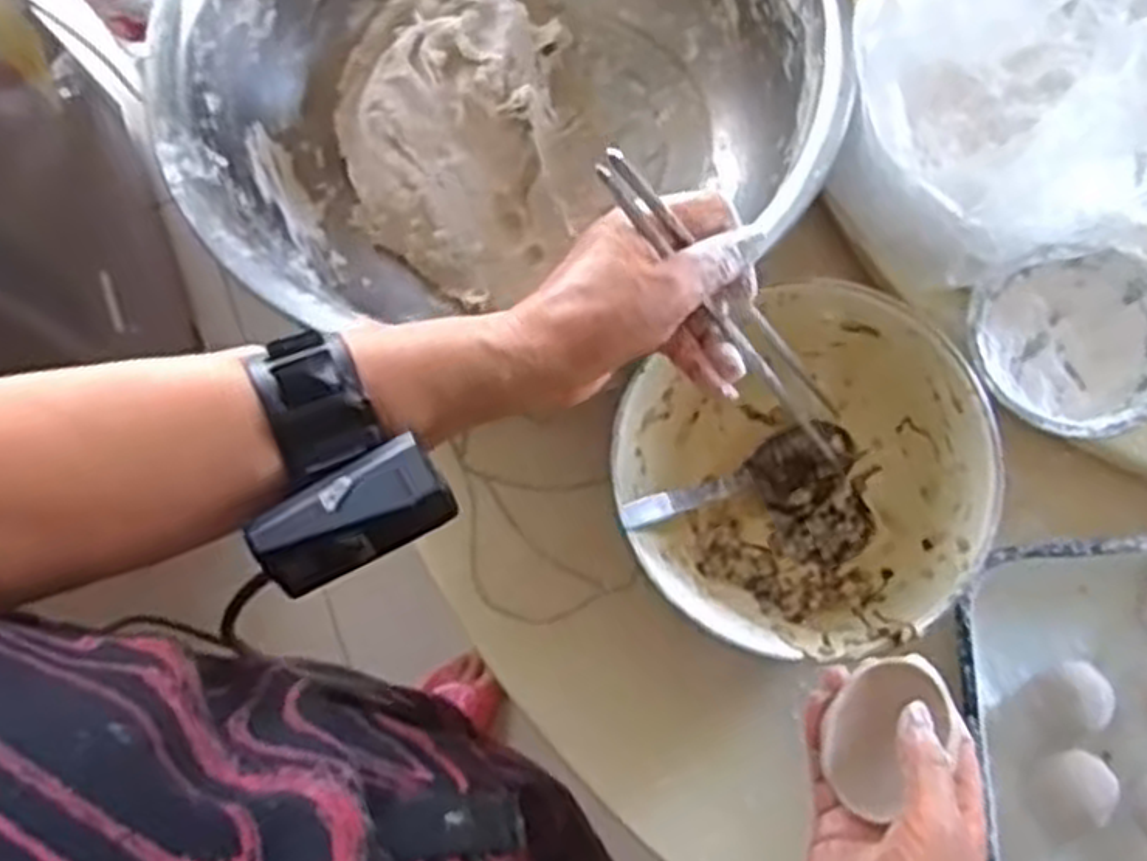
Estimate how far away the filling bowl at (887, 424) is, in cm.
61.6
